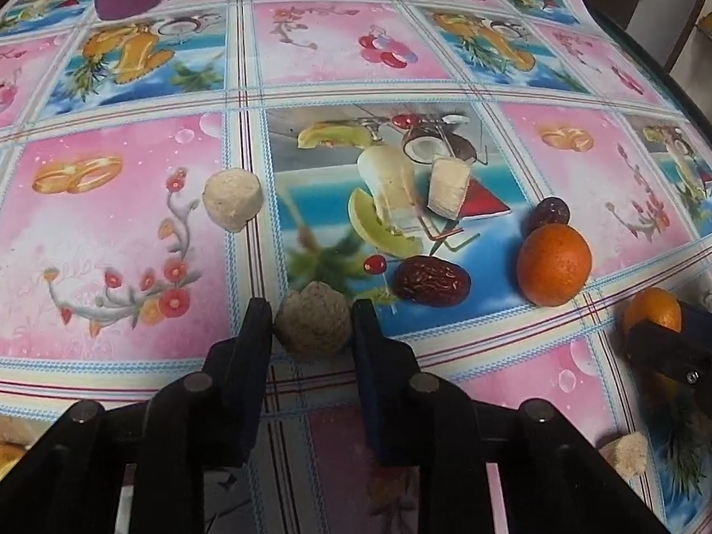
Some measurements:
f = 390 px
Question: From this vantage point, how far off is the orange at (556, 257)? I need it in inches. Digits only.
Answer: 4.9

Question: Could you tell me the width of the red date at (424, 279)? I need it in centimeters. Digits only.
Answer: 1.7

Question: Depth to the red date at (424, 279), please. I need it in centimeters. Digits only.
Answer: 13.0

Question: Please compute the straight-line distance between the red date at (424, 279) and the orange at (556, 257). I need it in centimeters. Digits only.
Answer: 5.3

